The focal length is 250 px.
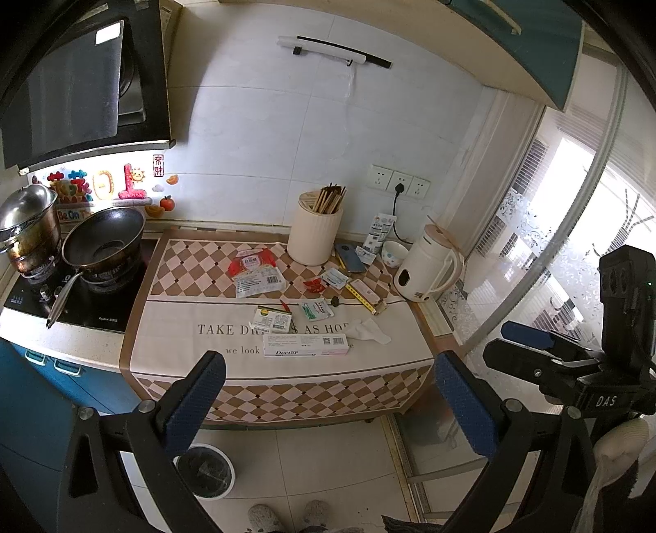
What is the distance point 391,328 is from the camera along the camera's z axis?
0.732 meters

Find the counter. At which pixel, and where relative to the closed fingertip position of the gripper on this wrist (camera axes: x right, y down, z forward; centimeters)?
[172,352], offset (-37.2, 14.0, 36.2)

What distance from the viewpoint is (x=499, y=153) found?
0.635 m

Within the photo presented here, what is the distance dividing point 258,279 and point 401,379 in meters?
0.518

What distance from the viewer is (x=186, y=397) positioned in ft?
0.248

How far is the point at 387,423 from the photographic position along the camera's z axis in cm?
122.3

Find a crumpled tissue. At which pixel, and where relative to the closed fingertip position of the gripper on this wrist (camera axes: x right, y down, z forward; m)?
[369, 331], offset (0.112, 0.116, 0.567)

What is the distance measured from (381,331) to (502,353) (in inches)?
24.00

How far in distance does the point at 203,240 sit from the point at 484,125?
109.9 centimetres

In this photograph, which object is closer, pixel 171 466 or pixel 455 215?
pixel 171 466

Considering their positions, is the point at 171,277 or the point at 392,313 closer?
the point at 171,277

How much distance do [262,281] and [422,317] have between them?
0.532 metres

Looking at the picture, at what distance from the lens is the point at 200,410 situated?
0.083 m

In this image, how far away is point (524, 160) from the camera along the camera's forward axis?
0.577m

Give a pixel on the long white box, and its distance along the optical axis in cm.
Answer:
(305, 345), 61.1 cm

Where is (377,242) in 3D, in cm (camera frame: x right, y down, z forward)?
(18.6, -14.0, 96.9)

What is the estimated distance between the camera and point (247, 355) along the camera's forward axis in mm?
555

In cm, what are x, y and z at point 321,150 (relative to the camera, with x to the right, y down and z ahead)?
(-2.8, -40.9, 73.2)

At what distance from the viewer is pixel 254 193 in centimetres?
79.7

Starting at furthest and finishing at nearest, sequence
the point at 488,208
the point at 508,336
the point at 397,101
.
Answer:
the point at 488,208
the point at 397,101
the point at 508,336
